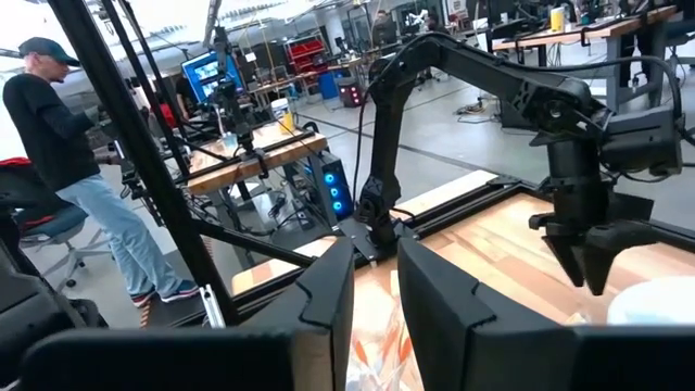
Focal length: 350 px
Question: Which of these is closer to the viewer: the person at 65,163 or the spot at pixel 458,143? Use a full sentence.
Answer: Comparing the person at 65,163 with the spot at pixel 458,143, the nearer to the camera is the person at 65,163.

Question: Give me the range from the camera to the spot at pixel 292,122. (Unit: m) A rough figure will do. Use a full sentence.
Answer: Along the camera's viewing axis, the spot at pixel 292,122 is 2.31m out.

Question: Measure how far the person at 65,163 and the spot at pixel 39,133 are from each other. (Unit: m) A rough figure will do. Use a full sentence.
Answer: Going straight from the person at 65,163 to the spot at pixel 39,133 covers 0.19m.

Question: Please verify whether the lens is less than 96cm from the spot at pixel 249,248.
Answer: yes

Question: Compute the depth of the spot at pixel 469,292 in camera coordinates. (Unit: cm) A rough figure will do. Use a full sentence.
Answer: The distance between the lens and the spot at pixel 469,292 is 7cm.

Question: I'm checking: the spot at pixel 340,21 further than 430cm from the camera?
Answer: yes

